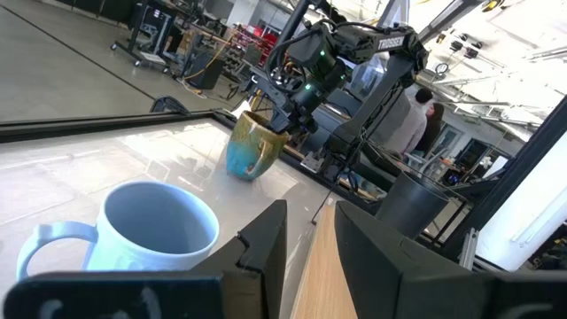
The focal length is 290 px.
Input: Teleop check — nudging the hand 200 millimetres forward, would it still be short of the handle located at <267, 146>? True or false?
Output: True
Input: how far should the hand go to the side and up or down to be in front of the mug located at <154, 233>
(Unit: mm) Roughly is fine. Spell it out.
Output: Left by one hundred eight millimetres / down by sixty-six millimetres
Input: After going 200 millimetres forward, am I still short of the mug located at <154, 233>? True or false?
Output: False
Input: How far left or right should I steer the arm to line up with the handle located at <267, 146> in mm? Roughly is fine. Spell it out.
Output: Left by forty-one millimetres
